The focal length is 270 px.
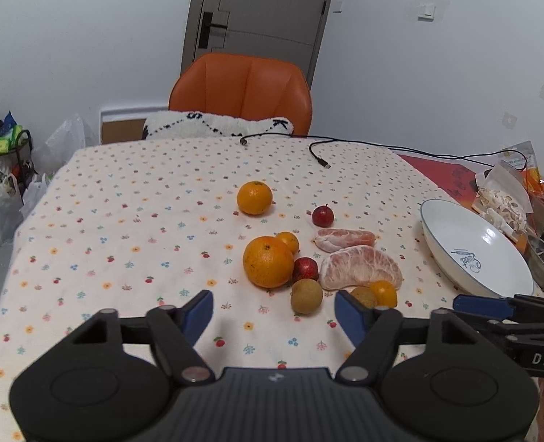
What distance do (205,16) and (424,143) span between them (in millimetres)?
1361

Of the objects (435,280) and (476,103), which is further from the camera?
(476,103)

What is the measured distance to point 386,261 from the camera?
24.9 centimetres

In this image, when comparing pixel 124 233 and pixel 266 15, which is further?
pixel 266 15

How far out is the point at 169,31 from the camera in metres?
1.191

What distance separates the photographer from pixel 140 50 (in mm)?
1192

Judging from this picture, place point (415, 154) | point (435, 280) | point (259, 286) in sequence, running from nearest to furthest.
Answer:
point (259, 286), point (435, 280), point (415, 154)

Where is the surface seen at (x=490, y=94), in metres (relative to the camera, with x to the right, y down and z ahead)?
(0.806, -0.482, 0.675)

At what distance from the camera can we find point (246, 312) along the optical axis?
0.652 feet

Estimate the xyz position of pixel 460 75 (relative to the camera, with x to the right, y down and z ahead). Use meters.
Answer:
(0.750, -0.596, 0.772)

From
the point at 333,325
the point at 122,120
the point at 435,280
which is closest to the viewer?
the point at 333,325

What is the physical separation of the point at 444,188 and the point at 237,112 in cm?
70.5

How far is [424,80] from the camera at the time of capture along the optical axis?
0.937m

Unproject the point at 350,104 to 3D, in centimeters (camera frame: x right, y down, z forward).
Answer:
(44.6, -67.2, 141.3)

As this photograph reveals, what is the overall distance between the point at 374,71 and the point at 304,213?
1278 millimetres

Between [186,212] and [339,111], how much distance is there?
1.474m

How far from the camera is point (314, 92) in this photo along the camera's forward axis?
170.9 centimetres

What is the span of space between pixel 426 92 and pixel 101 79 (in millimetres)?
1698

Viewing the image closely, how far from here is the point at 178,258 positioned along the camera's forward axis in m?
0.230

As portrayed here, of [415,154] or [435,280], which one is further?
[415,154]

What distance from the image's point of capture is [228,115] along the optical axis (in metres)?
0.890

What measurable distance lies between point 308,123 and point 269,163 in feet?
1.565

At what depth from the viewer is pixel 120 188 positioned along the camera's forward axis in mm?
304
